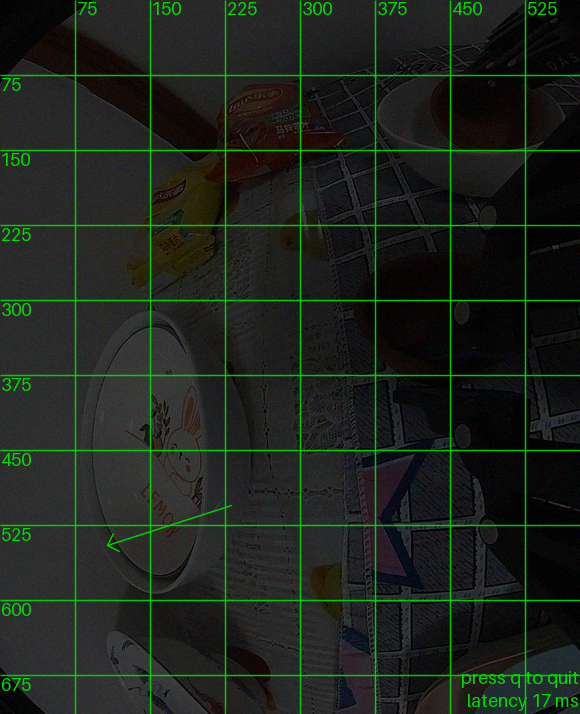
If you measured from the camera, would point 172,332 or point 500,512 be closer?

Point 500,512

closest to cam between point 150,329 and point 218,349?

Point 150,329

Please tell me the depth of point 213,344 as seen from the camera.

254 millimetres

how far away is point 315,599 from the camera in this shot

146 millimetres

